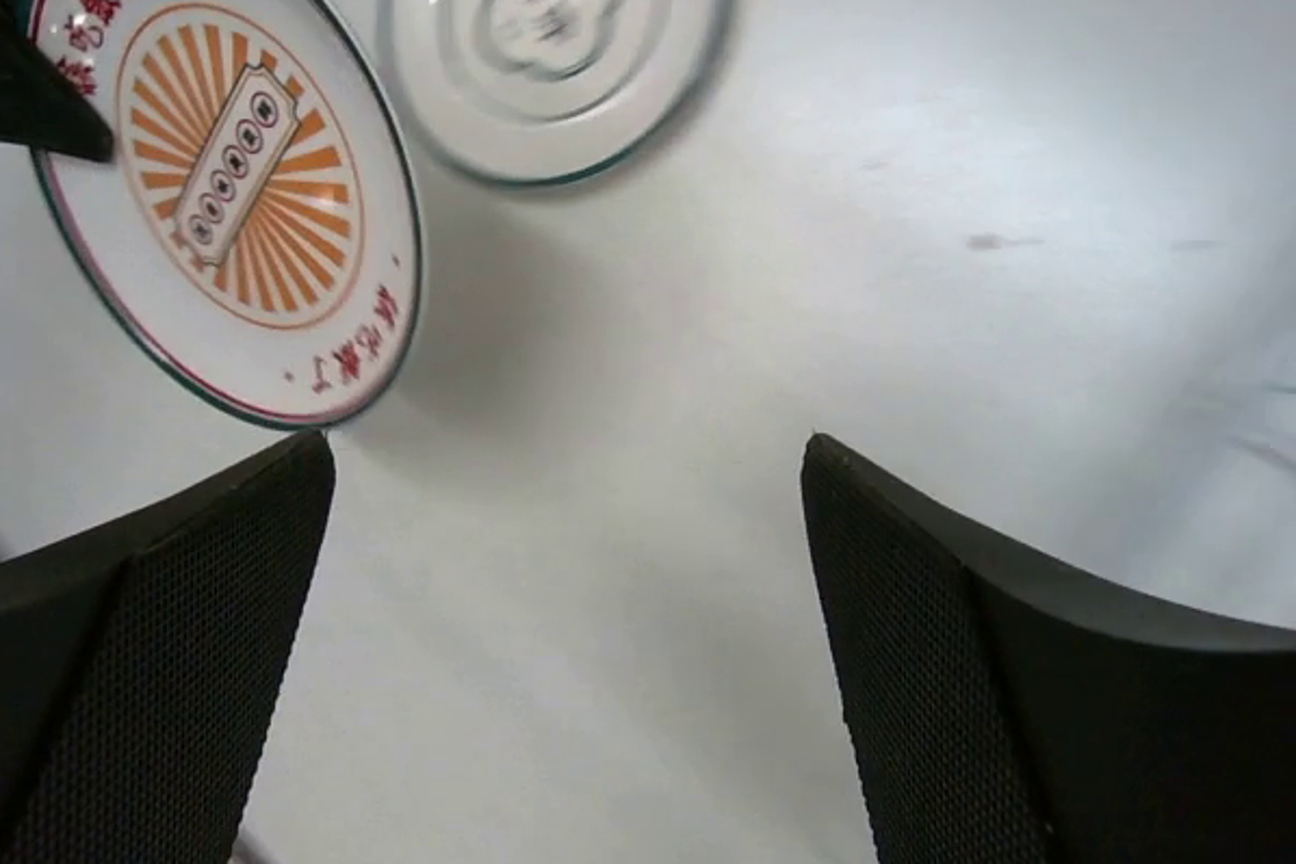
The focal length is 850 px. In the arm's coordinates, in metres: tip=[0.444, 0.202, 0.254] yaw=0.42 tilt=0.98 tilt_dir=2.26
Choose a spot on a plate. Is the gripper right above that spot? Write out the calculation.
Plate: at (243, 234)
Spot straight below the gripper: (795, 418)
Error right in the picture ≈ -0.162 m
Error up in the picture ≈ 0.064 m
Picture right, in the arm's axes = (cos(yaw), sin(yaw)) = (cos(0.42), sin(0.42)) = (0.913, 0.408)
Picture up, in the arm's axes = (-sin(yaw), cos(yaw)) = (-0.408, 0.913)
Move = error right × picture right + error up × picture up = -0.162 × (0.913, 0.408) + 0.064 × (-0.408, 0.913) = (-0.174, -0.008) m
New position = tip + move = (0.444, 0.202) + (-0.174, -0.008) = (0.270, 0.194) m
Length of the move = √((-0.174)² + (-0.008)²) = 0.174 m
Lined up (within 0.02 m)? 0.174 ≥ 0.02, so no
